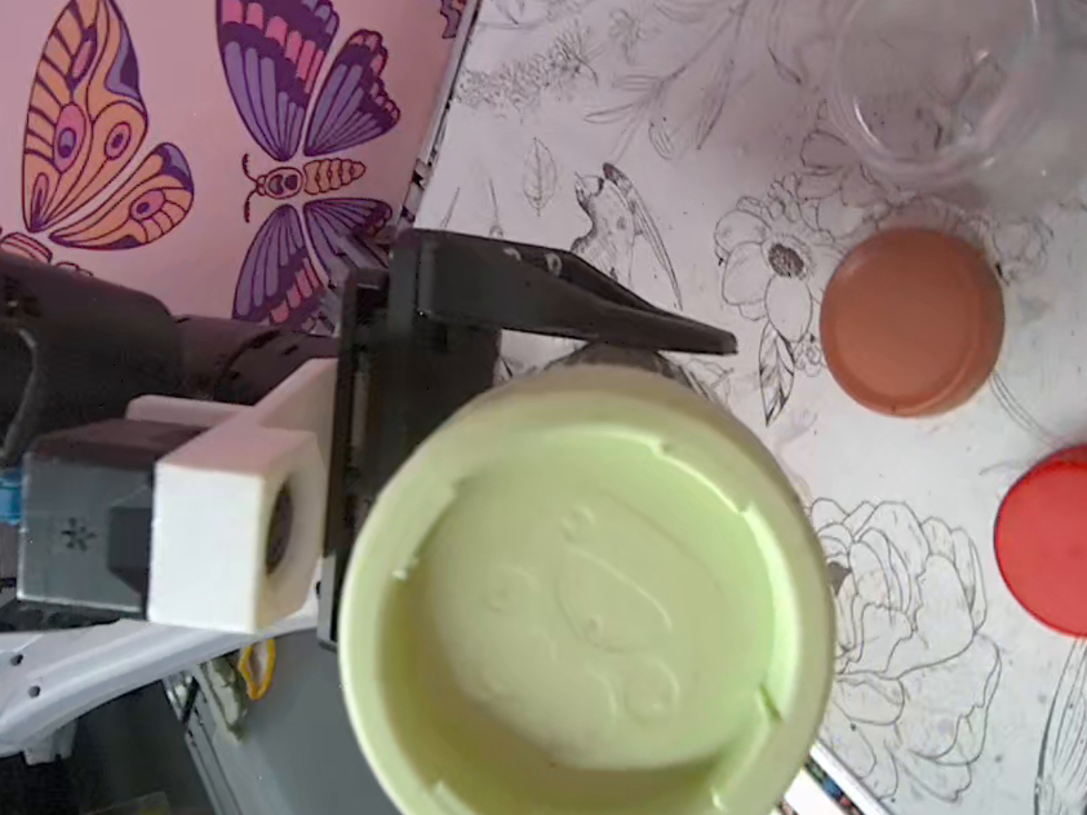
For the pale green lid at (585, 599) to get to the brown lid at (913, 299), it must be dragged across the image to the right.
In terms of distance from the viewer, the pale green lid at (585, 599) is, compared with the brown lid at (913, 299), closer.
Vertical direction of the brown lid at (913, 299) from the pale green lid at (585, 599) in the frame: up
